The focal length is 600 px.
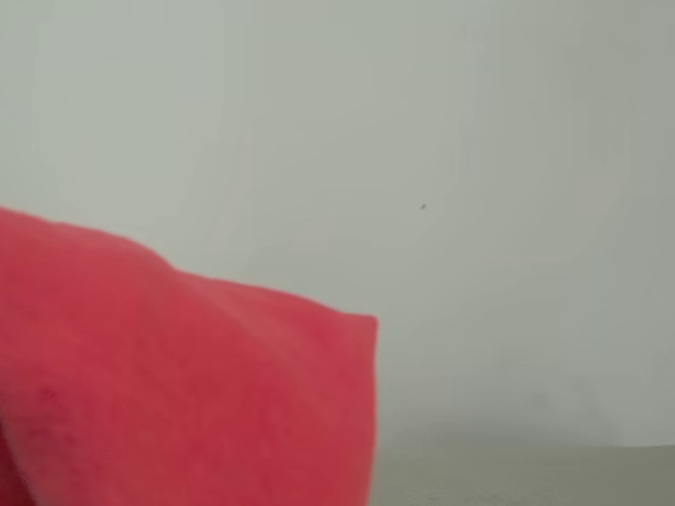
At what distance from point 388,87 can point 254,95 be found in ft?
0.464

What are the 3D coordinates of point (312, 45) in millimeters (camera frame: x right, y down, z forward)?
(-28, -198, 617)

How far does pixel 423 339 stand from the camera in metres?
0.789

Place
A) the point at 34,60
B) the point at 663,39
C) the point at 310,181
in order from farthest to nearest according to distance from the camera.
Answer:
1. the point at 663,39
2. the point at 310,181
3. the point at 34,60

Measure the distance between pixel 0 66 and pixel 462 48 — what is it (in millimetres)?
456

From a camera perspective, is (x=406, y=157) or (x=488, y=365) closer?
(x=406, y=157)

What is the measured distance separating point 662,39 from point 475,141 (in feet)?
0.787

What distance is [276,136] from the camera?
0.628 metres

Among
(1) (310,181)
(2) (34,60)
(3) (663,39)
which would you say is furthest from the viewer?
(3) (663,39)

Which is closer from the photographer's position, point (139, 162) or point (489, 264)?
point (139, 162)

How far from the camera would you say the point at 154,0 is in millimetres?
540

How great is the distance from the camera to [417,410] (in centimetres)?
82.5

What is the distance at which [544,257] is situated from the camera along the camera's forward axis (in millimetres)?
823

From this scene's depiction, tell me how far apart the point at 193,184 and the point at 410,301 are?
1.011 ft

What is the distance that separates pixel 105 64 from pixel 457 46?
0.357 meters

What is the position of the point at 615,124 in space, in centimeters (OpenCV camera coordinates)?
(30.7, -14.1, 80.4)

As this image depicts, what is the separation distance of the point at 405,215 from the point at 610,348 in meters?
0.407

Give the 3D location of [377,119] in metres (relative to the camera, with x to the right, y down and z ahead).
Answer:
(0.036, -0.135, 0.671)

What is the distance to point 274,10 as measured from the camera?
59.1cm

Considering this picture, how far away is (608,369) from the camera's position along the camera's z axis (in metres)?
0.945

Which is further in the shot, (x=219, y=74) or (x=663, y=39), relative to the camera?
(x=663, y=39)

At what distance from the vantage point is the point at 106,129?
550 millimetres

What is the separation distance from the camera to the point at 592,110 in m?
0.783
